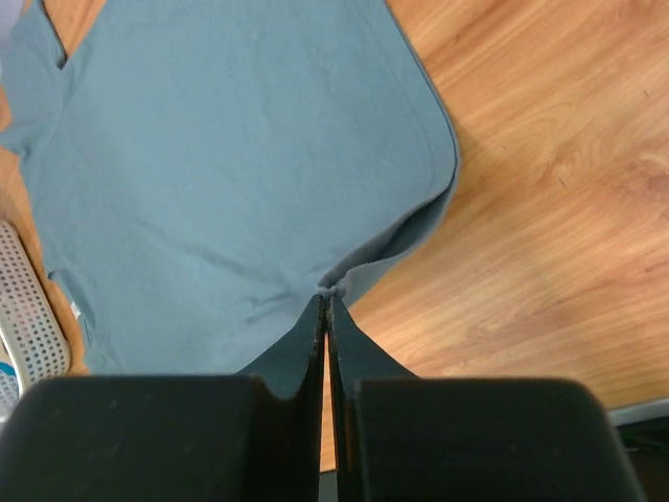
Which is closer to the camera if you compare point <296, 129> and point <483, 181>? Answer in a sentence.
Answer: Of point <296, 129> and point <483, 181>, the shallower in depth is point <483, 181>.
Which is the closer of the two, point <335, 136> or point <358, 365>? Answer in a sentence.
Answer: Of point <335, 136> and point <358, 365>, the one in front from the camera's view is point <358, 365>.
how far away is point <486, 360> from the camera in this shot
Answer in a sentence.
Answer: The depth of point <486, 360> is 29.6 cm.
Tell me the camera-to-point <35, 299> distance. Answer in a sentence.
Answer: The distance between the lens and point <35, 299> is 67.4 cm.
